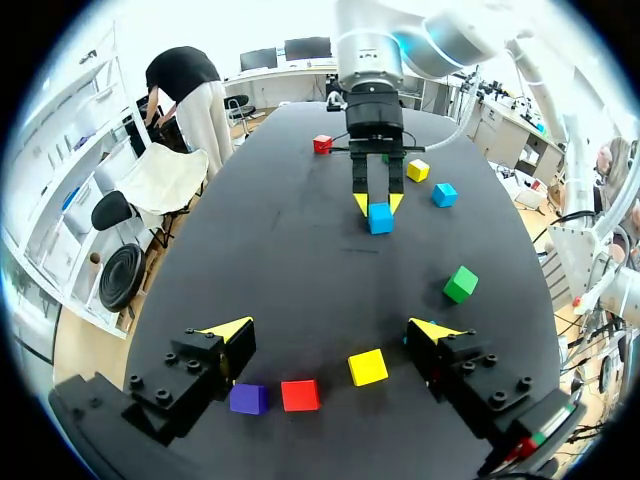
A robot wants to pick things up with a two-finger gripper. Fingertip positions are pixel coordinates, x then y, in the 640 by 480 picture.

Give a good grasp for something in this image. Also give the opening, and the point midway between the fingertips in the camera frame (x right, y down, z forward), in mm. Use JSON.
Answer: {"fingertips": [[432, 187], [454, 212]], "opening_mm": 66, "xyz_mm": [201, -81, 330]}

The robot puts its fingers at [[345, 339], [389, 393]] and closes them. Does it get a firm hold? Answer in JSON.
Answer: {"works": true}

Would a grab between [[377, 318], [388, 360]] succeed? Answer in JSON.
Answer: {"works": false, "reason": "finger_hits_object"}

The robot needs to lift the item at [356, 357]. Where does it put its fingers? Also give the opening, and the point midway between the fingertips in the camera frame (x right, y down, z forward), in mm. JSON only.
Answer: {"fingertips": [[339, 375], [389, 361]], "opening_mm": 53, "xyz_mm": [36, 126, 185]}

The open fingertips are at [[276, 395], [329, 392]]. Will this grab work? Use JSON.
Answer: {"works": true}

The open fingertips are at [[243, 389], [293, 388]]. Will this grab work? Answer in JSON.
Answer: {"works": false, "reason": "finger_hits_object"}

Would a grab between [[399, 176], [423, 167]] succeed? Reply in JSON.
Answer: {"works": true}

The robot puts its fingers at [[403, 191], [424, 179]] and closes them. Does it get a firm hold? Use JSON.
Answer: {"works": false, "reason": "finger_hits_object"}

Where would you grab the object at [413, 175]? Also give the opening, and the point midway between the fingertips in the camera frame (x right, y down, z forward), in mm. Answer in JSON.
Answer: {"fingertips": [[400, 173], [431, 174]], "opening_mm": 70, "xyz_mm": [169, -139, 373]}

